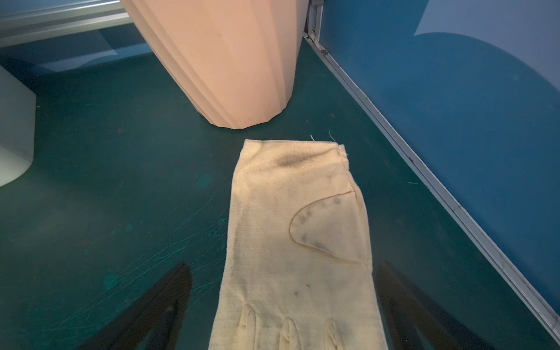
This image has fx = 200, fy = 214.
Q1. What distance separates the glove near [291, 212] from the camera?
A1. Around 8.1 inches

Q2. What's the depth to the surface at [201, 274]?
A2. Around 7.3 inches

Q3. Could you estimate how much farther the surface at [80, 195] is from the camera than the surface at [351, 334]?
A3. Around 3.0 inches

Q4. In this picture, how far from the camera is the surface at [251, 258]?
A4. Around 7.3 inches

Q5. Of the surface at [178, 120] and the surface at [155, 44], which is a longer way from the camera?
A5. The surface at [178, 120]

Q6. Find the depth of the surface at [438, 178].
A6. Around 9.5 inches

